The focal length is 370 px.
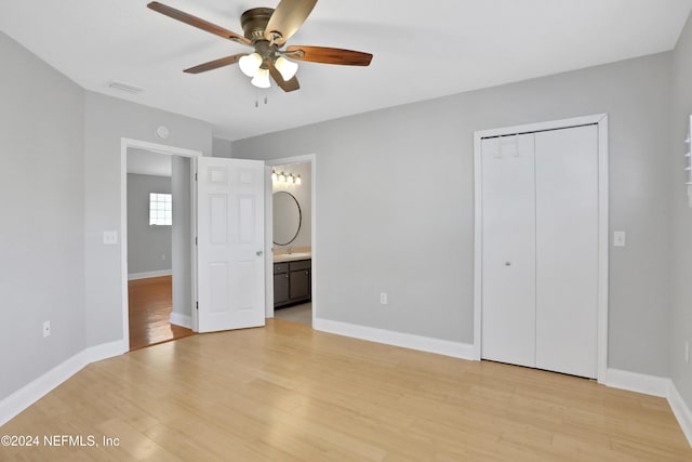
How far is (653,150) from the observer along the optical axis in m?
2.66

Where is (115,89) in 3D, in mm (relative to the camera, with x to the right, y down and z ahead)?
(-2097, -1287, 3328)

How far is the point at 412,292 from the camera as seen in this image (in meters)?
3.72

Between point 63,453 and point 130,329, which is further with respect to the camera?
point 130,329

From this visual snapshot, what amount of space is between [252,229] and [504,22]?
3.38 meters

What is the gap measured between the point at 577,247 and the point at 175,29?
3324 millimetres

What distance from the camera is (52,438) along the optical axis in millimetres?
2145

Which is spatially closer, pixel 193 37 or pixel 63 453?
pixel 63 453

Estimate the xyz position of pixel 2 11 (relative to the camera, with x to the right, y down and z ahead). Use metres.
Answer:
(-1.97, -1.26, 2.11)

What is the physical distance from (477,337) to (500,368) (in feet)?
1.02

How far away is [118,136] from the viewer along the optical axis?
357cm

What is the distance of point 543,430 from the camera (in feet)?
7.33

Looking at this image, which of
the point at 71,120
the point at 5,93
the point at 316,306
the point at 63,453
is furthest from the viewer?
the point at 316,306

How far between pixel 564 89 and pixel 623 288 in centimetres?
163

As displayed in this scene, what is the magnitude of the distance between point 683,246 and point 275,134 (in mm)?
4187

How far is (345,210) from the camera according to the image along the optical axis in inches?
165

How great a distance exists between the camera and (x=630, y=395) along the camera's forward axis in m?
2.66

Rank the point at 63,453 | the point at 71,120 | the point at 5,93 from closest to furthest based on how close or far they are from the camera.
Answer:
the point at 63,453 → the point at 5,93 → the point at 71,120

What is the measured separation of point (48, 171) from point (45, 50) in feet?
2.84

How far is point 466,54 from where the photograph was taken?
105 inches

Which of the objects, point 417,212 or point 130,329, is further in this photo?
point 130,329

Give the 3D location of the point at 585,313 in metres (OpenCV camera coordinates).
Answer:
(1.91, 0.65, 2.91)

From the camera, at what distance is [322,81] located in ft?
10.3
